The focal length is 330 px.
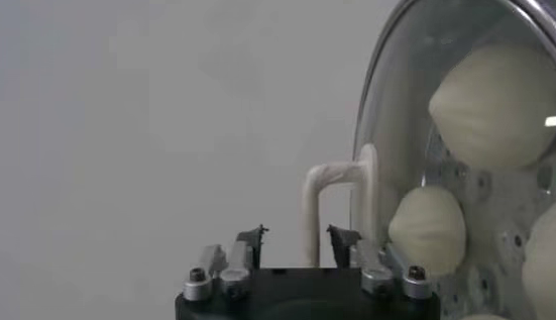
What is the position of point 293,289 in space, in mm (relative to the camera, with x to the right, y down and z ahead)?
(7, 61, 156)

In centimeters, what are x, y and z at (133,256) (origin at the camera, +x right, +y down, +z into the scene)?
(-22.2, 14.9, 51.1)

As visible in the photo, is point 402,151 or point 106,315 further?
point 106,315

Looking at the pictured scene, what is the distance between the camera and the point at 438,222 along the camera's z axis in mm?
262

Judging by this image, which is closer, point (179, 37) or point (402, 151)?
point (402, 151)

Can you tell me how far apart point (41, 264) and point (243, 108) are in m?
0.388

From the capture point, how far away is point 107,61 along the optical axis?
49.1 centimetres

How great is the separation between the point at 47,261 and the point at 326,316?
52.9cm

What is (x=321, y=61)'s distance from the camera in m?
0.514

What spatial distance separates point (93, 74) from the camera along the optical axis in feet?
1.612

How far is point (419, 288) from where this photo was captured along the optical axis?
148mm

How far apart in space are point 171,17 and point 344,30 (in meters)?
0.264

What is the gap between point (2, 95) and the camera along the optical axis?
0.491 meters

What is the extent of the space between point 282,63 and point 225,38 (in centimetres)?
9.3

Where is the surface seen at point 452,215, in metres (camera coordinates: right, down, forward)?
(0.139, 0.044, 0.263)

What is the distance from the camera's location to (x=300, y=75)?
0.513 m

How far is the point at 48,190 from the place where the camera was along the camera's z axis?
19.56 inches

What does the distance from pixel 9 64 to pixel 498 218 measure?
0.636 meters

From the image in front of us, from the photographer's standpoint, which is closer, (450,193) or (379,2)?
(450,193)

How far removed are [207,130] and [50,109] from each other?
0.232 metres

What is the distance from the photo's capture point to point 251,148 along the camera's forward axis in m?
0.514
